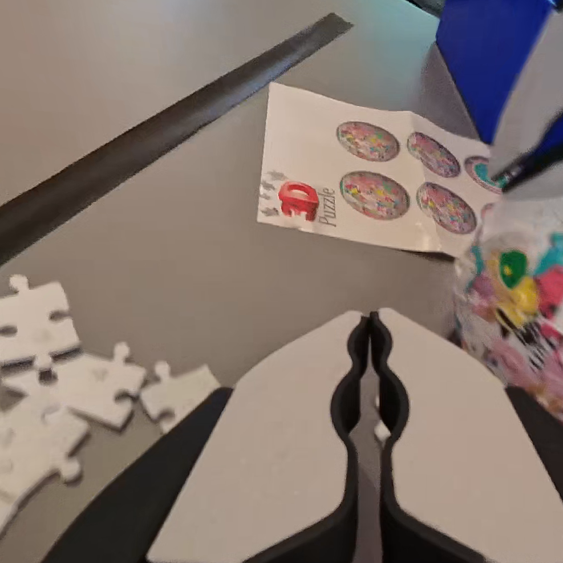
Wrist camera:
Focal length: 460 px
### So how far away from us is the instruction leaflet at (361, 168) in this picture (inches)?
Somewhere near 12.3 in.

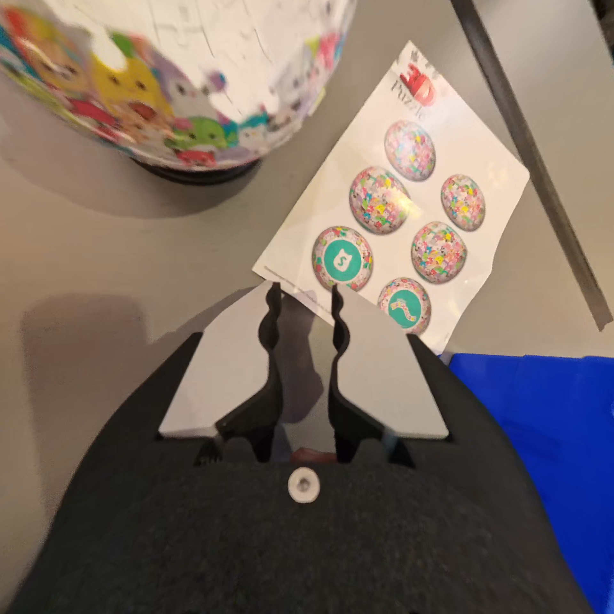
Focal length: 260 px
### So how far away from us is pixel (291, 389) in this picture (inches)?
Somewhere near 6.3 in.

